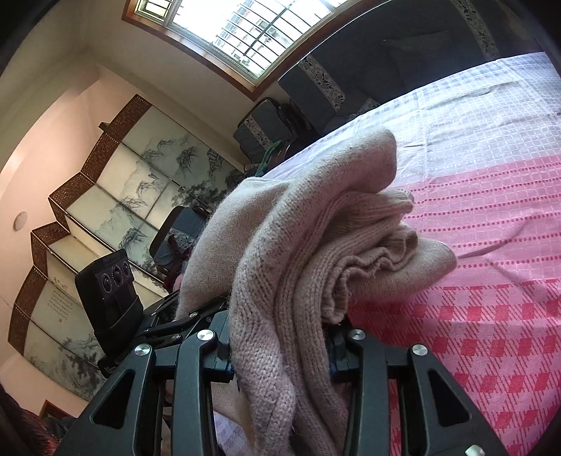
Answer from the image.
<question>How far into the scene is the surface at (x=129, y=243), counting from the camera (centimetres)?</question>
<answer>162.4 centimetres</answer>
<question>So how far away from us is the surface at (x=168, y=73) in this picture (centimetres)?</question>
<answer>139.5 centimetres</answer>
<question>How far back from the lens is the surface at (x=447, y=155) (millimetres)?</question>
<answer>190 millimetres</answer>
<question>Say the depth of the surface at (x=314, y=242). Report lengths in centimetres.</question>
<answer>9.1 centimetres</answer>
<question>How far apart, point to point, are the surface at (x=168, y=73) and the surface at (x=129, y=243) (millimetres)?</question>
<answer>1665 millimetres</answer>
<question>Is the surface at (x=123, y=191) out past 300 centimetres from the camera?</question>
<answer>no</answer>
